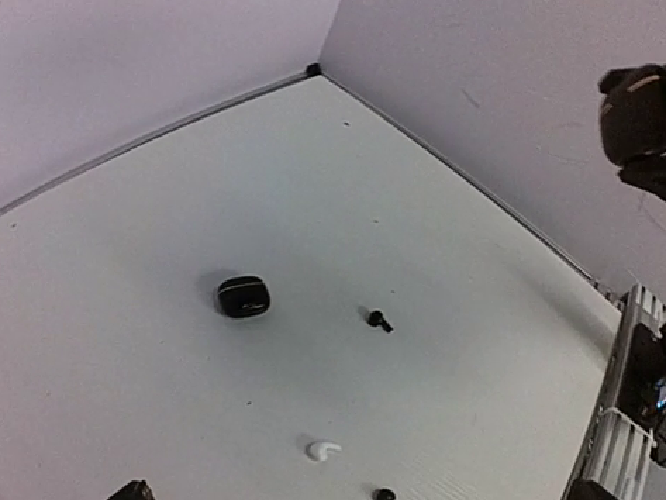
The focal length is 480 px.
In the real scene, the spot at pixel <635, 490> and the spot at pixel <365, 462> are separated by 37.7 cm, point to point.
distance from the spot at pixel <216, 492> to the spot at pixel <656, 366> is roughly 60.7 cm
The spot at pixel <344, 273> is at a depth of 58.4 cm.
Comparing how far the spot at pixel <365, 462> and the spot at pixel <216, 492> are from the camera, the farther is the spot at pixel <365, 462>.
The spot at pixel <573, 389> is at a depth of 57.5 cm.
